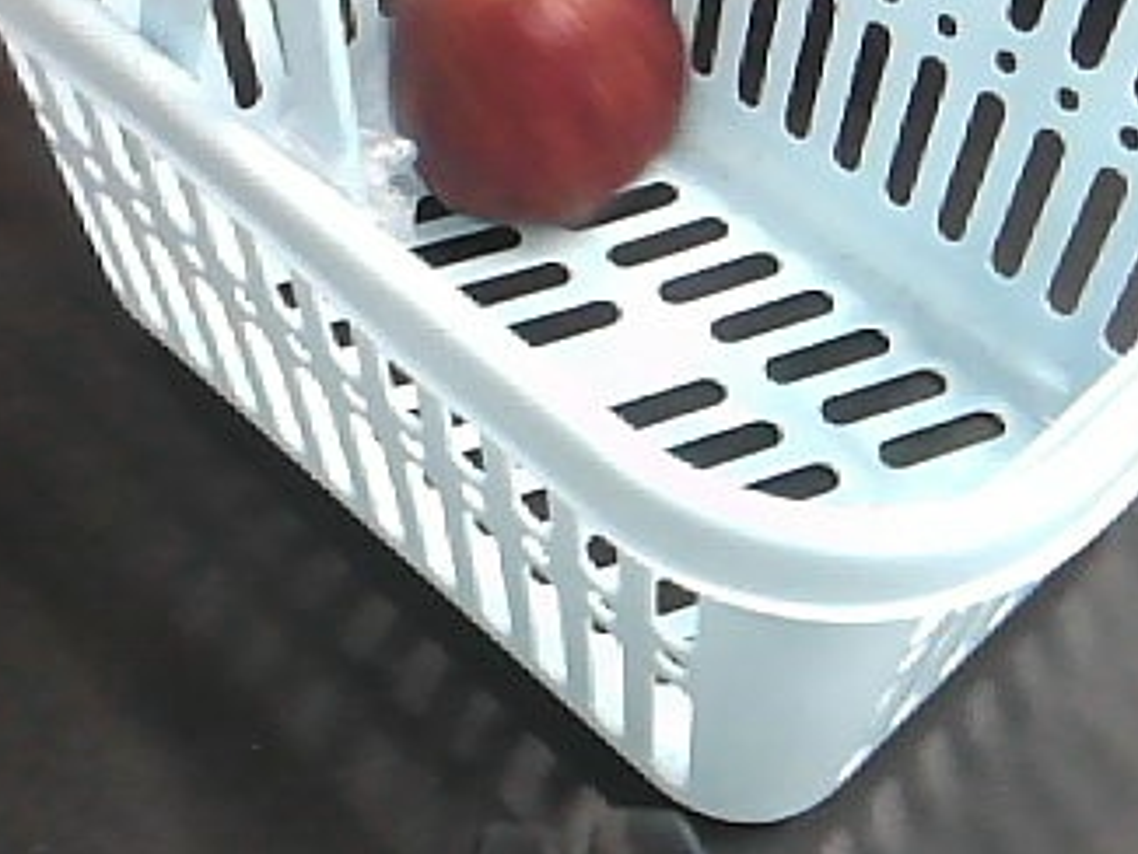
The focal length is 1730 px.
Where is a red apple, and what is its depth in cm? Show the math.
Pixel: (533, 36)
Edge pixels: (393, 52), (684, 52)
Size in pixels = 684 - 393 = 291 px
True size ≈ 7.0 cm
Depth = focal length × true size / size in pixels = 1730 × 7.0 / 291 = 41.6 cm
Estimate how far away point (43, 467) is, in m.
0.410
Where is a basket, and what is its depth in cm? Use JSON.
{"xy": [1087, 40], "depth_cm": 36.9}
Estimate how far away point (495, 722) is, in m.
0.373
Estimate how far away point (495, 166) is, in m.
0.413
